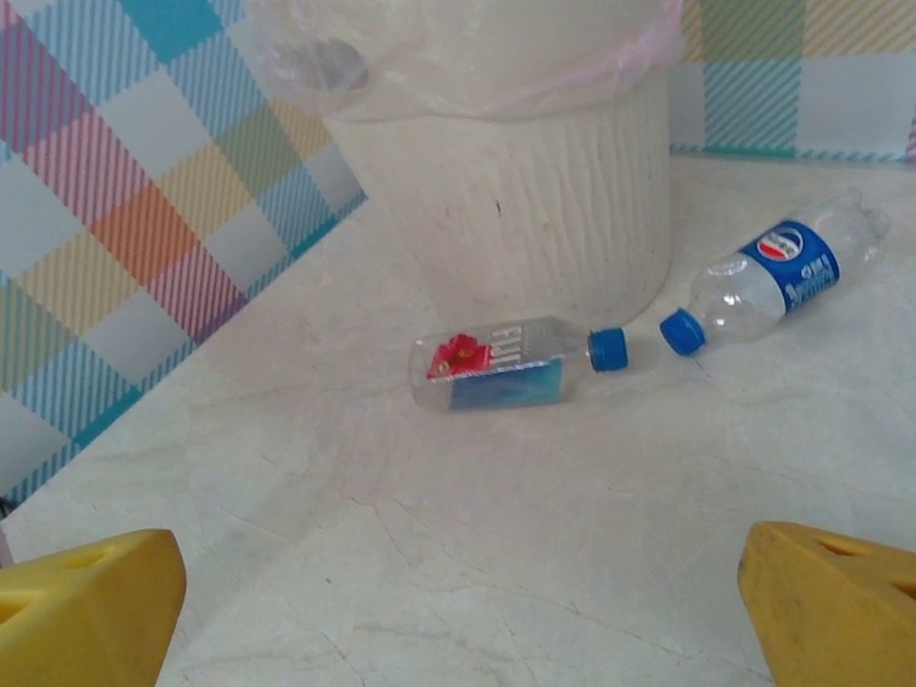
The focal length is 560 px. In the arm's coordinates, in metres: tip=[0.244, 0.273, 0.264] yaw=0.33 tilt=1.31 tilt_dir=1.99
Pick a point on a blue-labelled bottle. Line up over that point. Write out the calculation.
Blue-labelled bottle: pixel (775, 281)
Spot straight below the gripper: below the picture
Gap right in the picture ~ 0.157 m
Gap up in the picture ~ 0.259 m
Picture right, in the arm's axes = (cos(yaw), sin(yaw)) = (cos(0.33), sin(0.33)) = (0.946, 0.324)
Picture up, in the arm's axes = (-sin(yaw), cos(yaw)) = (-0.324, 0.946)
Move = gap right * picture right + gap up * picture up = 0.157 * (0.946, 0.324) + 0.259 * (-0.324, 0.946) = (0.065, 0.296) m
Goal = tip + move = (0.244, 0.273) + (0.065, 0.296) = (0.309, 0.569) m
Length of the move = sqrt(0.065**2 + 0.296**2) = 0.303 m
Lined up already (within 0.02 m)? 0.303 >= 0.02, so no
